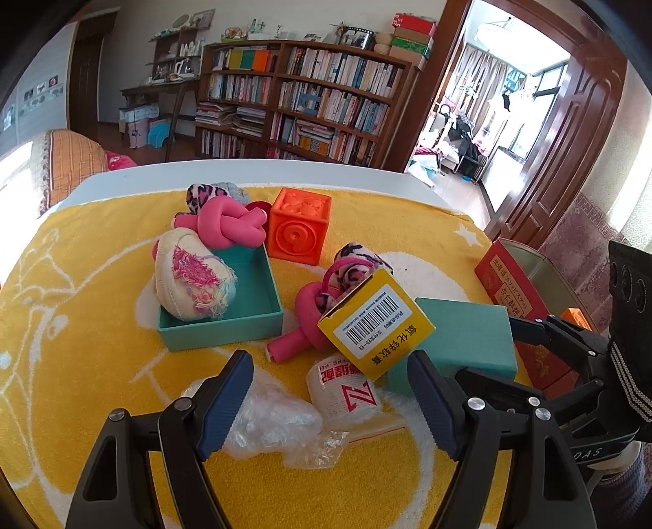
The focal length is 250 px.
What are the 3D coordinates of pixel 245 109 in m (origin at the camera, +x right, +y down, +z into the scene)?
(-0.614, -1.299, 1.421)

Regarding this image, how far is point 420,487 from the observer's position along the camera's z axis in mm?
118

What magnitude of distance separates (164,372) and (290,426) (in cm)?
9.7

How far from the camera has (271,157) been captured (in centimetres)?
162.1

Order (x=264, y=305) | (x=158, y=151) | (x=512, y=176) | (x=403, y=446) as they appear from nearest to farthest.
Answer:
(x=403, y=446) → (x=264, y=305) → (x=158, y=151) → (x=512, y=176)

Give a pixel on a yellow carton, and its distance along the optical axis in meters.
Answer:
[379, 322], 0.122 meters

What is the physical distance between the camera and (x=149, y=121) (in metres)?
1.748

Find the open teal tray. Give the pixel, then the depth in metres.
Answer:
[245, 301], 0.191 metres

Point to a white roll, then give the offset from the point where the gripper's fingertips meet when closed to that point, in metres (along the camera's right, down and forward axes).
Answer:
[346,391], offset (0.009, 0.021, -0.004)

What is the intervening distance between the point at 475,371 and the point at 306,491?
11.8cm

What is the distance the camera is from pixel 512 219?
1.165 m

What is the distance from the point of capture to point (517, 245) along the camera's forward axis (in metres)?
0.305

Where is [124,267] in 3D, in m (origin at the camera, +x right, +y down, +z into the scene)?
(-0.201, -0.019, 0.183)

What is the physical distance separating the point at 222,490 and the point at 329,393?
0.088 metres

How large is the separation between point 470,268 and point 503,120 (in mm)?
4406

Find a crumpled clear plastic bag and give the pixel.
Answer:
(269, 415)

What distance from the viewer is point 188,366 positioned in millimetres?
145

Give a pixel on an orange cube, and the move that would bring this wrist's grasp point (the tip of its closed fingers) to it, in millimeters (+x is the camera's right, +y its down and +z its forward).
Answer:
(300, 228), offset (-26, -86, 87)

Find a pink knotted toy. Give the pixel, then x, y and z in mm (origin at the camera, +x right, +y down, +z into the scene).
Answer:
[306,318], at (-16, 21, 169)

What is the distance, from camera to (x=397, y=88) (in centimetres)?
101.5

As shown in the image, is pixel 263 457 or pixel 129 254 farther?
pixel 129 254

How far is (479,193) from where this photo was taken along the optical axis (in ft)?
11.342

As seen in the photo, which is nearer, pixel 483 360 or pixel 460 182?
pixel 483 360
